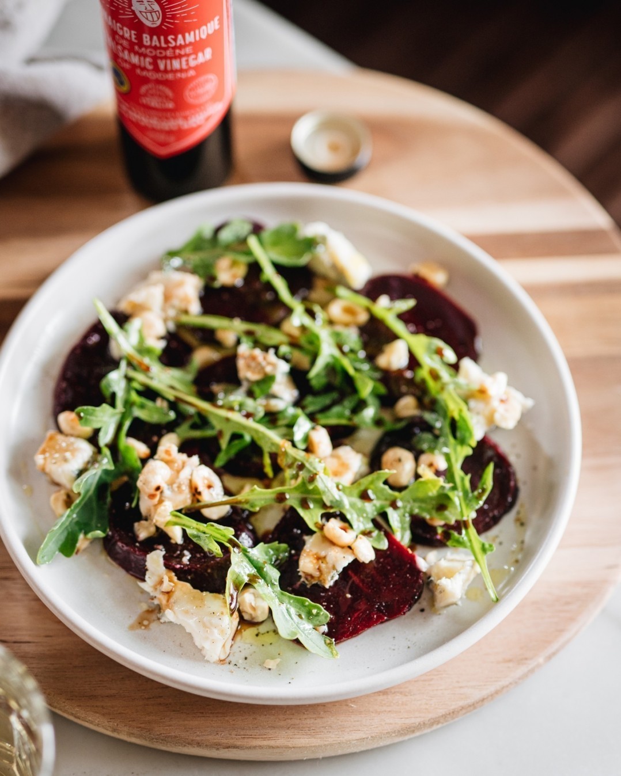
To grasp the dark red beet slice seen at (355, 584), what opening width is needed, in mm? 57 millimeters
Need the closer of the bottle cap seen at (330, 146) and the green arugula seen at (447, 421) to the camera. the green arugula
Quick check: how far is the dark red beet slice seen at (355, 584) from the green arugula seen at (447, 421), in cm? 7.6 centimeters
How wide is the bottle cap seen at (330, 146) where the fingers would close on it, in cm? 3.3 centimeters
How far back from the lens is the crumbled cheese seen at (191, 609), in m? 0.434 meters
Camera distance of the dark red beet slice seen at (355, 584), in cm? 44.7 centimeters
